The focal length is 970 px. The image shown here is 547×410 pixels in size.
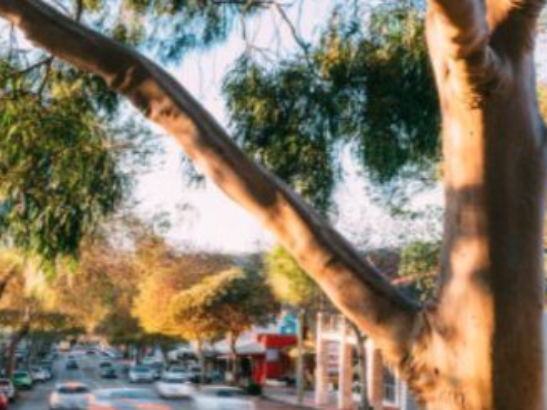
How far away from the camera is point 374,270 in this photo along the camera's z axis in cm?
451

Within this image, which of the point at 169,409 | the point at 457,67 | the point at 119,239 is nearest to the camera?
the point at 457,67

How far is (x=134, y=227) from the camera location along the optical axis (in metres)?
28.4

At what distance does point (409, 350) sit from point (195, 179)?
3.60 m

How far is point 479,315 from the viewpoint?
3.99 m

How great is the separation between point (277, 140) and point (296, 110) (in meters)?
0.30

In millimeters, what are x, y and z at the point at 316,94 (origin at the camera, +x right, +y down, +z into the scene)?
(336, -879, 7663)

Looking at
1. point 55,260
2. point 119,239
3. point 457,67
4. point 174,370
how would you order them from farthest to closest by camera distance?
point 174,370 > point 119,239 > point 55,260 > point 457,67

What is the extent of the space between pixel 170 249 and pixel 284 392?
11.7 meters

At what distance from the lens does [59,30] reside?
205 inches

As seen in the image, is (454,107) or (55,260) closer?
(454,107)

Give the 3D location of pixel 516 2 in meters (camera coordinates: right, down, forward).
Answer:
(1.08, -0.91, 4.36)

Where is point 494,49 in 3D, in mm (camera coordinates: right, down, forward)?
(994, -703, 4388)

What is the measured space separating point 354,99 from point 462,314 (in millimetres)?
3870

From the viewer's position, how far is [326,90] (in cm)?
766

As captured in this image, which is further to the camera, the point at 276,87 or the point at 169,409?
the point at 169,409

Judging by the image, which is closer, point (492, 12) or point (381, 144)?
point (492, 12)

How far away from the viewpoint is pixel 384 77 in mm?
7558

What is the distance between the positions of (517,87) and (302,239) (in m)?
1.17

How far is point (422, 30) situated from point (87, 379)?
2972 inches

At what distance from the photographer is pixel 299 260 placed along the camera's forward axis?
14.8 ft

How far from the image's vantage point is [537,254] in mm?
4140

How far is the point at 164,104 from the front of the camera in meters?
4.93
